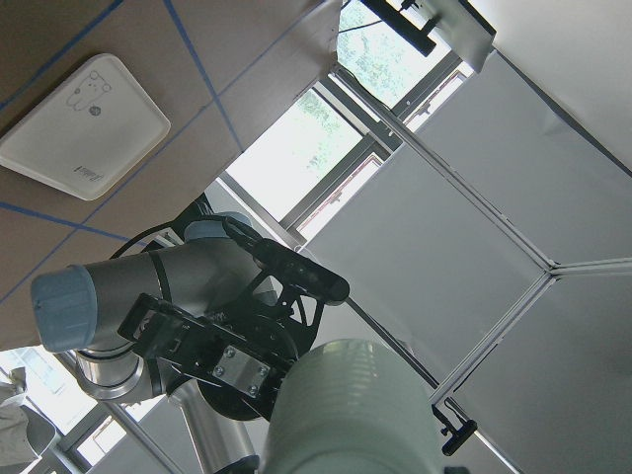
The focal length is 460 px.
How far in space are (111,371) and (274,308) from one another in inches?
9.90

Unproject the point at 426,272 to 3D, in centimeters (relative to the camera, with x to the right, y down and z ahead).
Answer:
(62.2, 18.7, 259.8)

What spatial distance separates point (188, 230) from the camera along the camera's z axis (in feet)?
1.596

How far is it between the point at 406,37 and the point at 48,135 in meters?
0.858

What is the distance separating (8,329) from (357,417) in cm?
117.6

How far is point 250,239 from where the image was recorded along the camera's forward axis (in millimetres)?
398

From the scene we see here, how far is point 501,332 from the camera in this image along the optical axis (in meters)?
1.312

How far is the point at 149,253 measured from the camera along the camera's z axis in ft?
1.509

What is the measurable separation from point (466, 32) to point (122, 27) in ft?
2.371

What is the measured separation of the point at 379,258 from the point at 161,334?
7.953 feet

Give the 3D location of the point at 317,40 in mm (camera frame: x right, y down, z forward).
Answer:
(3, -511, 1182)

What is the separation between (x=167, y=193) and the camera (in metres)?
1.187

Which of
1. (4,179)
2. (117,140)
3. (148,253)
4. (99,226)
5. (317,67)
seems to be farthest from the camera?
(317,67)

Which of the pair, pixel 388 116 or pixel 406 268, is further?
pixel 406 268

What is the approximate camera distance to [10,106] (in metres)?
0.588

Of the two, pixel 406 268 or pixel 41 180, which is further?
pixel 406 268

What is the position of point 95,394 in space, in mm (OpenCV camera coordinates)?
(-264, 186, 546)

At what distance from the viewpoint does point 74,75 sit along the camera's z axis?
62.8 centimetres

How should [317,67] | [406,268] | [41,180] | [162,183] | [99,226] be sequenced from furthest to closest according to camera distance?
[406,268] → [317,67] → [162,183] → [99,226] → [41,180]

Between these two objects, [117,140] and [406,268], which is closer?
[117,140]

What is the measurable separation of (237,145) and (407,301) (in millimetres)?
1616

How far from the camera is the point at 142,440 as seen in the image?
134.7 centimetres

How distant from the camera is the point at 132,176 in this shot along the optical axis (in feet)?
3.204
